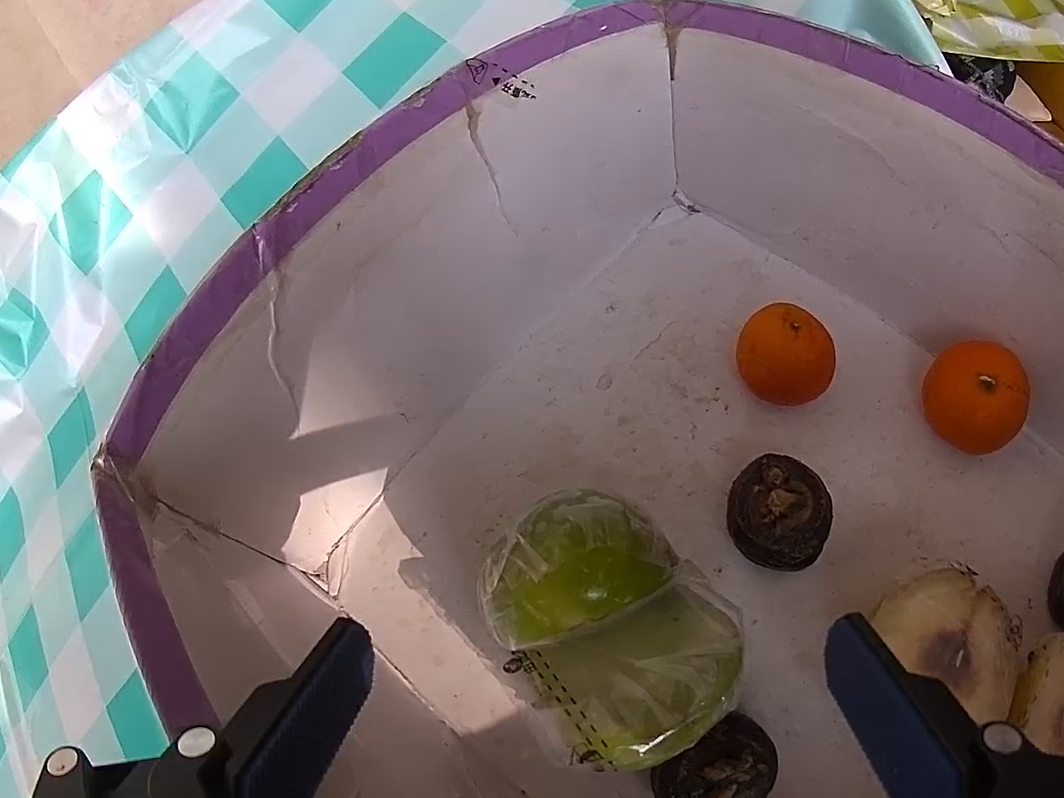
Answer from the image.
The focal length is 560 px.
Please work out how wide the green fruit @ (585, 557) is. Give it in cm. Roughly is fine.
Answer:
My estimate is 4 centimeters.
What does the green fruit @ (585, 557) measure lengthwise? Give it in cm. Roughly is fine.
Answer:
I'd guess 5 centimeters.
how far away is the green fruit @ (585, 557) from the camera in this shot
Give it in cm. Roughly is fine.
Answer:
Approximately 14 centimeters.
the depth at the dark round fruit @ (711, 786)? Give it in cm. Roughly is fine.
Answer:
Roughly 14 centimeters.
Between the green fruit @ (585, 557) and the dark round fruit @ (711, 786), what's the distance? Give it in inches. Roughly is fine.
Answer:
About 3 inches apart.
